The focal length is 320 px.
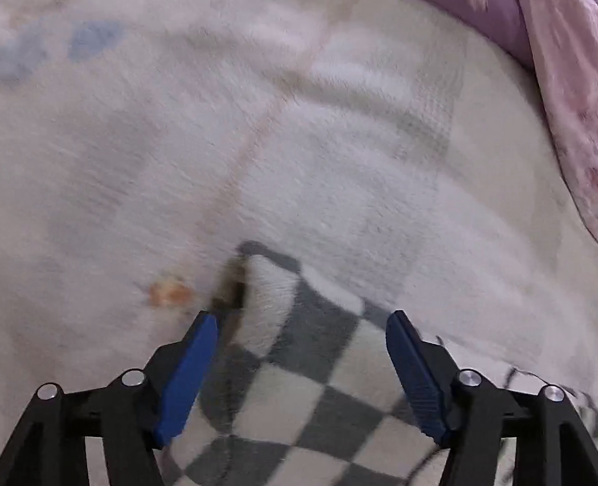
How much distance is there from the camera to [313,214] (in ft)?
0.84

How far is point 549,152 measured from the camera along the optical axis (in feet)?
1.17

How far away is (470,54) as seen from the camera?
345 mm

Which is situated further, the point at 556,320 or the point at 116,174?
the point at 556,320

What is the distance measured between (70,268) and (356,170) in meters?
0.26

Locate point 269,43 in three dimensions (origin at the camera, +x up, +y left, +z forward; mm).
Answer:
(210, 31, 286)

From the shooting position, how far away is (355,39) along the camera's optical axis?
1.023 ft

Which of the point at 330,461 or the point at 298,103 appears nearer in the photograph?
the point at 330,461

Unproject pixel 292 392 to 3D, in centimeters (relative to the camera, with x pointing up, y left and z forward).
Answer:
(-11.1, 0.5, 21.7)

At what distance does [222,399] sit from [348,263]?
0.472 feet

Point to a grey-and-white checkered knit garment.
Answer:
(321, 397)

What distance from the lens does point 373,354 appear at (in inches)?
9.23

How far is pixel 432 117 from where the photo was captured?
31.2 cm

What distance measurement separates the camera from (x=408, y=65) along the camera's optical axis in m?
0.32

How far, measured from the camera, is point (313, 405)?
0.717 ft

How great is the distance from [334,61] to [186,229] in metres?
0.23

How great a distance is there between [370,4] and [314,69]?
0.16m
